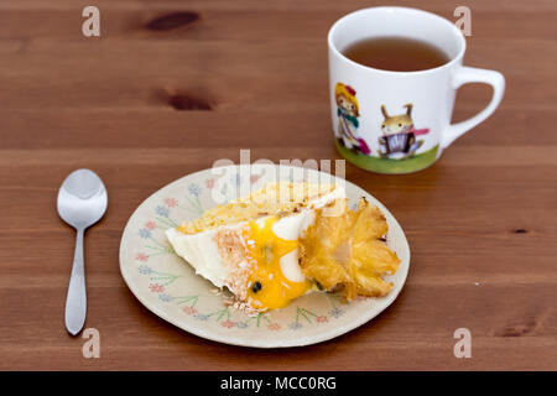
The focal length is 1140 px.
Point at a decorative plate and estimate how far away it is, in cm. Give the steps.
Position in the image: (199, 293)
Endpoints: (123, 239), (390, 303)
Apparent size = √((390 - 123)² + (303 - 239)²) = 275 px
Real size ≈ 15.2 cm
Depth = focal length · real size / apparent size = 1140 · 15.2 / 275 = 63.0 cm
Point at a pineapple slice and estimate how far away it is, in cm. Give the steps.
Position in the image: (349, 251)
Endpoints: (307, 229), (391, 274)
Apparent size = √((391 - 307)² + (274 - 229)²) = 95 px
Real size ≈ 5.2 cm
Depth = focal length · real size / apparent size = 1140 · 5.2 / 95 = 62.4 cm
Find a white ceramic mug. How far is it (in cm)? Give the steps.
Position in the image: (400, 98)
Endpoints: (388, 172), (412, 9)
Apparent size = √((412 - 388)² + (172 - 9)²) = 165 px
Real size ≈ 10.5 cm
Depth = focal length · real size / apparent size = 1140 · 10.5 / 165 = 72.5 cm
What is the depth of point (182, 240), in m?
0.65
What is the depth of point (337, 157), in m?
0.76
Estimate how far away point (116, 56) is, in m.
0.88
